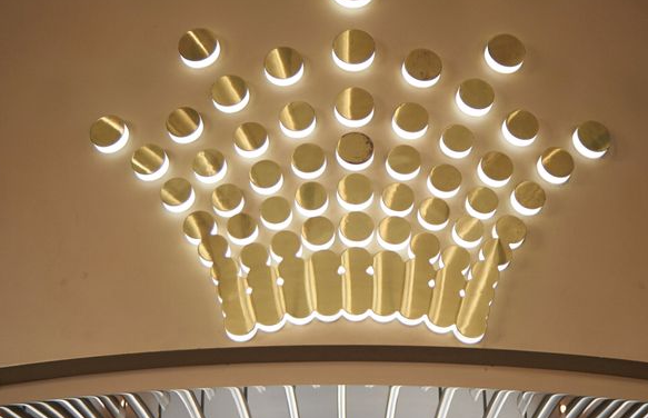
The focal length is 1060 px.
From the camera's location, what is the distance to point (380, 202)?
14.0 feet

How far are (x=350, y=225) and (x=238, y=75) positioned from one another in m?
0.78

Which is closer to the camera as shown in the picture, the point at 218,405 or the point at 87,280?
the point at 87,280

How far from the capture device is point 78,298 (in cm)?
427

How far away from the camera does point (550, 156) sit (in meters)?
4.26

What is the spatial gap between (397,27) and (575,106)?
80cm

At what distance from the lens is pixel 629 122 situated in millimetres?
4339

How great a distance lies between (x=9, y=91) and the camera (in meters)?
4.54

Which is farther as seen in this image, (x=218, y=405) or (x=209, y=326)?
(x=218, y=405)

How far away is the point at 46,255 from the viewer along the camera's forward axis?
4.34 meters

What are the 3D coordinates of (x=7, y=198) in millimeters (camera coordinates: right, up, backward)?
(-1307, 43, -4423)

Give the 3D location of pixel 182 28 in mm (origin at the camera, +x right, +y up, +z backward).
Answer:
(-588, 753, -4468)

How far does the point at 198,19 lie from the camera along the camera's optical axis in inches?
176

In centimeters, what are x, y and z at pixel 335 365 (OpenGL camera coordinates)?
(4, -62, -422)

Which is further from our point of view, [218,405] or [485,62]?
[218,405]

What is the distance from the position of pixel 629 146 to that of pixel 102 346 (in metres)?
2.27

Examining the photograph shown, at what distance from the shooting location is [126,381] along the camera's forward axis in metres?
4.27

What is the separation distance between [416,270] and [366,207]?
33cm

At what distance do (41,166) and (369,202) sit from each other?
1.37m

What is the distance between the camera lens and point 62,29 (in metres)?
4.57

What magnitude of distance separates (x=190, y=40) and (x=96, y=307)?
1.15 meters
